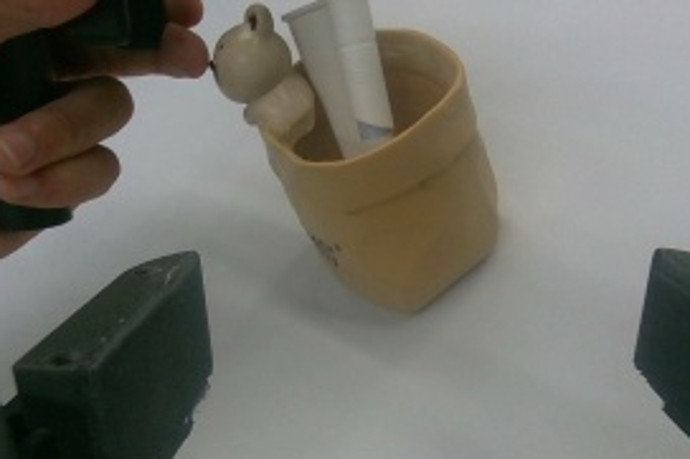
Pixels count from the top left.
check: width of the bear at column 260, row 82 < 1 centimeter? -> Nope.
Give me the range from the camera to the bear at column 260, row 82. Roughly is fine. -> 18 centimeters.
